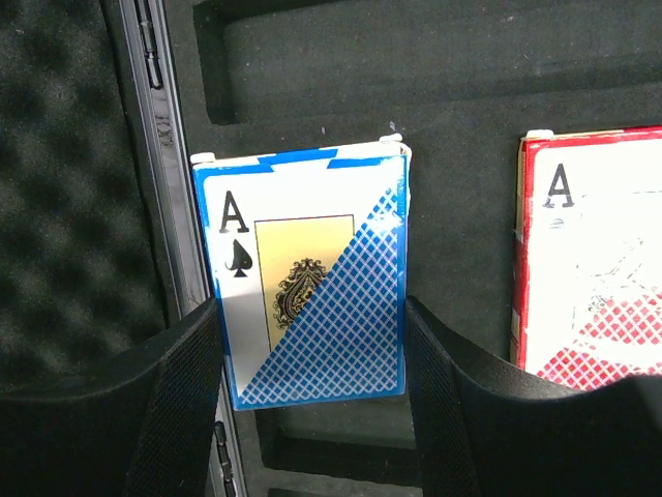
**how wide the blue card deck seen at (311, 281) is? Tell me briefly.**
61 millimetres wide.

**Range to the red deck seen at (595, 269)? Tell me briefly.**
The red deck seen at (595, 269) sits about 127 millimetres away.

